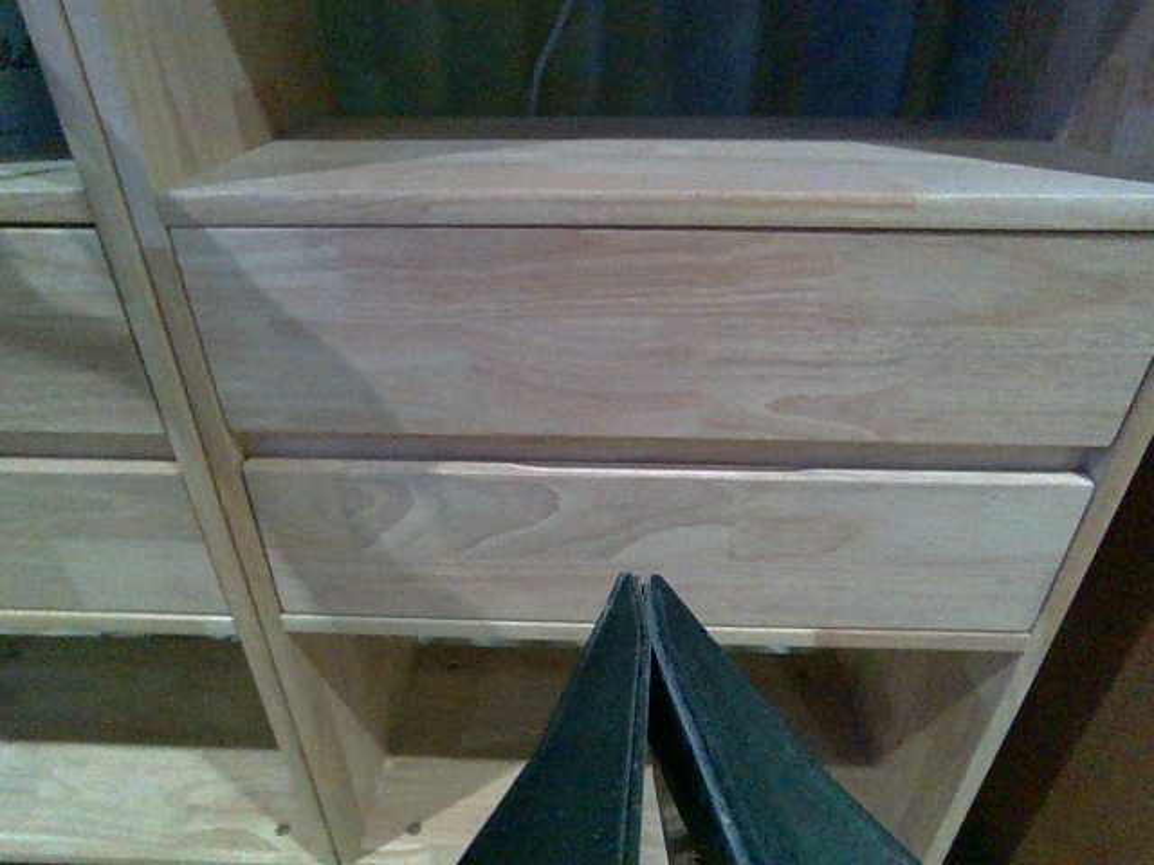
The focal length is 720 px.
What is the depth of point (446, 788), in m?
0.84
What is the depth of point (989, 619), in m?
0.52
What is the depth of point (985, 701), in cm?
60.2
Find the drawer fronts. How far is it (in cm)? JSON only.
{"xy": [650, 541], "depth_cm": 49.3}
